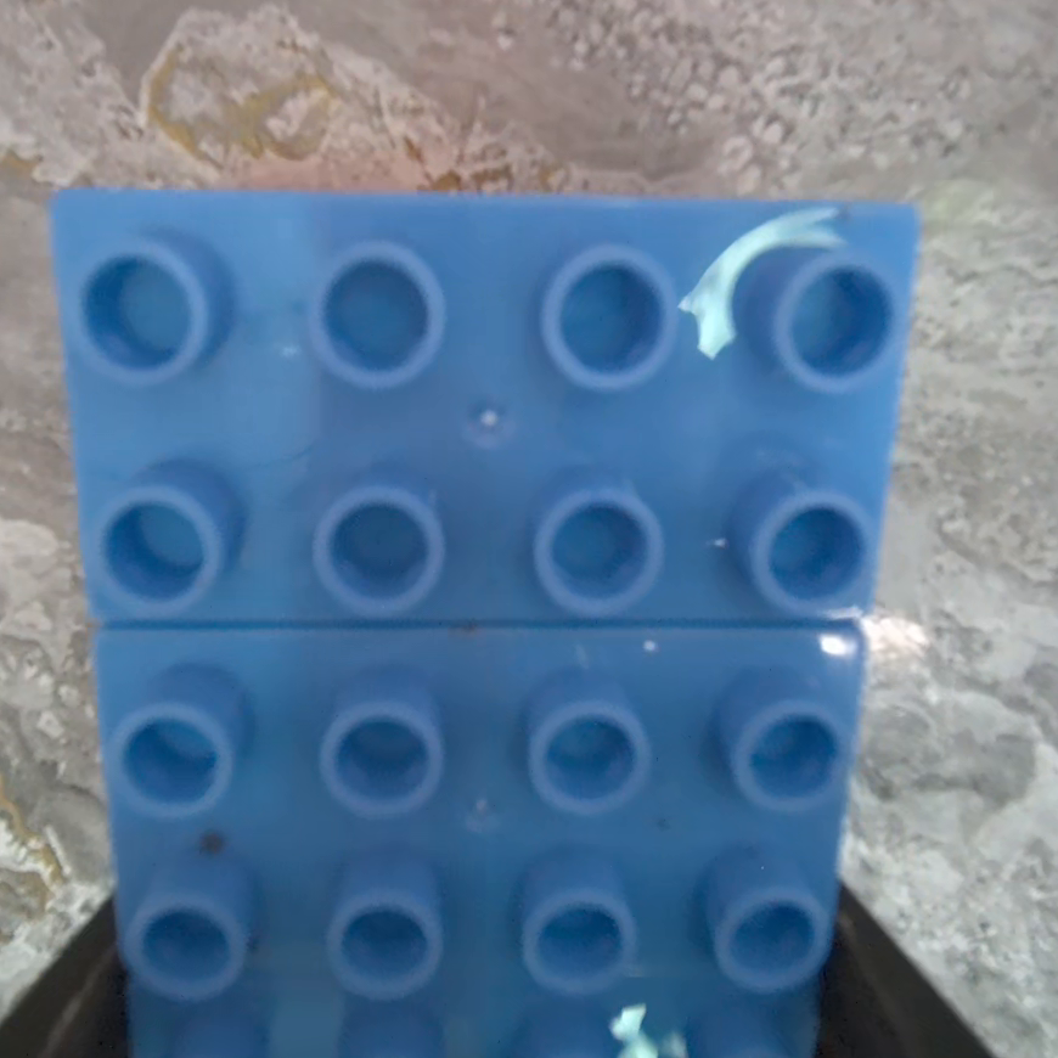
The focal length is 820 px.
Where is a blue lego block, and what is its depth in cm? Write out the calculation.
Position in the image: (474, 851)
Edge pixels: (118, 888), (837, 888)
Size in the image = 837 - 118 = 719 px
True size ≈ 6.0 cm
Distance from the camera = focal length * true size / size in the image = 820 * 6.0 / 719 = 6.8 cm
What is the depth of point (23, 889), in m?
0.12
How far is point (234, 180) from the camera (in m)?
0.10
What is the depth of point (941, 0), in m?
0.09
